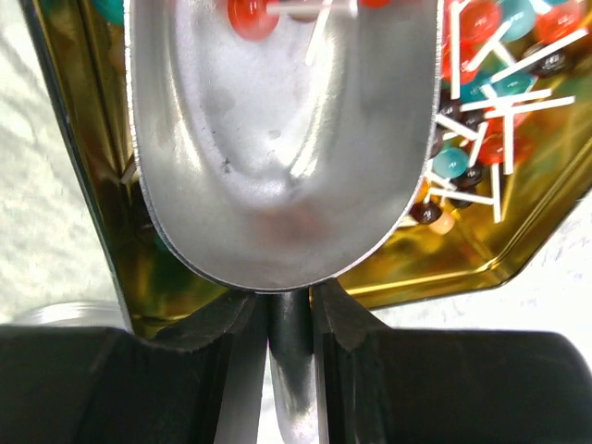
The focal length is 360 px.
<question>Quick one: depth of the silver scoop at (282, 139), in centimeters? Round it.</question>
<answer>Measured from the camera, the silver scoop at (282, 139) is 12 cm away.</answer>
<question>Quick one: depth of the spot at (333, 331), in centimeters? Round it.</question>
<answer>Measured from the camera, the spot at (333, 331) is 7 cm away.</answer>
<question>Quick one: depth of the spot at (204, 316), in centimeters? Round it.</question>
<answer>Measured from the camera, the spot at (204, 316) is 8 cm away.</answer>
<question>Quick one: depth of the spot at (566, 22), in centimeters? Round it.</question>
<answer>Measured from the camera, the spot at (566, 22) is 12 cm away.</answer>
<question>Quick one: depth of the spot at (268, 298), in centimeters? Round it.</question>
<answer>Measured from the camera, the spot at (268, 298) is 11 cm away.</answer>
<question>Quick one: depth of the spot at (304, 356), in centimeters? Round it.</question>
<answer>Measured from the camera, the spot at (304, 356) is 11 cm away.</answer>
